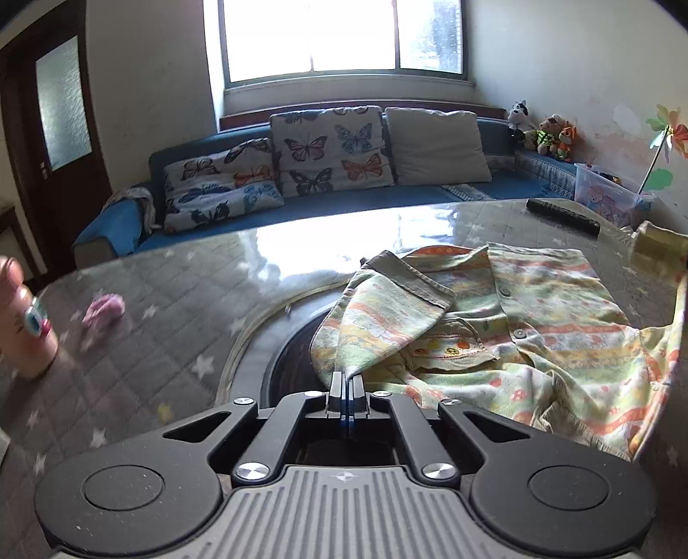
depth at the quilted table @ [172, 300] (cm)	35.7
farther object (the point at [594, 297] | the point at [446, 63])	point at [446, 63]
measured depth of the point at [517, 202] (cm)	57.6
